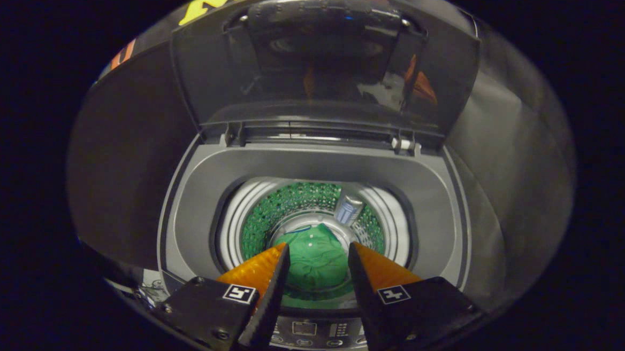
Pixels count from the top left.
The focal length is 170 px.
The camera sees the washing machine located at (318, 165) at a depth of twenty-one centimetres.
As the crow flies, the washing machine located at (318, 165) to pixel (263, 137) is eight centimetres.
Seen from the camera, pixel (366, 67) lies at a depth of fourteen centimetres.
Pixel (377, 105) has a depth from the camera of seventeen centimetres.
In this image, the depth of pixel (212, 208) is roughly twenty-two centimetres.
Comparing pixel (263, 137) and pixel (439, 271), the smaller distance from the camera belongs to pixel (439, 271).
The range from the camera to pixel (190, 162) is twenty centimetres.
